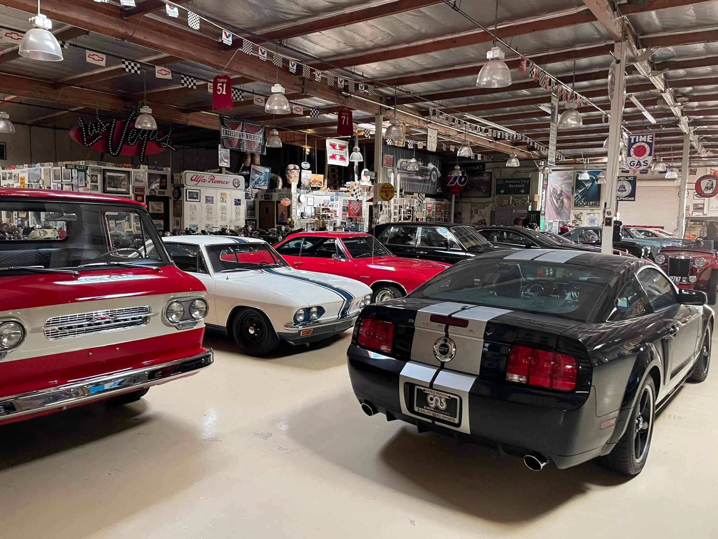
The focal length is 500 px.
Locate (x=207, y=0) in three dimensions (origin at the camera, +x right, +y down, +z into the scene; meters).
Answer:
(-2.00, -3.54, 6.66)

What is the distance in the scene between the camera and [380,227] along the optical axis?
31.6ft

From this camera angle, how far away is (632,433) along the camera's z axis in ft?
9.48

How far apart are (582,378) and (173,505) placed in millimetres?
2195

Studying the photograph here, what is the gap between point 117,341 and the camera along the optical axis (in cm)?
308

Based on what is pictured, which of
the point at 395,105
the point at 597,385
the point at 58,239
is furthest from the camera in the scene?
the point at 395,105

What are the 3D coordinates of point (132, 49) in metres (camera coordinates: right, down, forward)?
(-3.96, -3.85, 8.83)

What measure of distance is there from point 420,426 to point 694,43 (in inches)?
331

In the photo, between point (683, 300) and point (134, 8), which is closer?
point (683, 300)

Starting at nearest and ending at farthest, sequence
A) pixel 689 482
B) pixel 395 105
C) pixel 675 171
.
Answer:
1. pixel 689 482
2. pixel 395 105
3. pixel 675 171

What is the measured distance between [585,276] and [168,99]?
12137mm

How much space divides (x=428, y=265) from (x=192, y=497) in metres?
5.20

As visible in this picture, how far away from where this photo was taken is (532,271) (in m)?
3.43

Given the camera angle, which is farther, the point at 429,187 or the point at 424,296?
the point at 429,187

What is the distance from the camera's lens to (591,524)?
8.43 ft

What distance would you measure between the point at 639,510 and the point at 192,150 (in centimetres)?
1975

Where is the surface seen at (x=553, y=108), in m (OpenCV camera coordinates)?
(3.85, -3.19, 9.98)

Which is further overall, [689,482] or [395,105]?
[395,105]

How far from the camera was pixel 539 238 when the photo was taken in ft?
35.4

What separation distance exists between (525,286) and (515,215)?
20715 millimetres

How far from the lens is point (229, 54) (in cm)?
834

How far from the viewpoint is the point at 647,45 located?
845 cm

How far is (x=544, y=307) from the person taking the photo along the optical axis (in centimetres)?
304
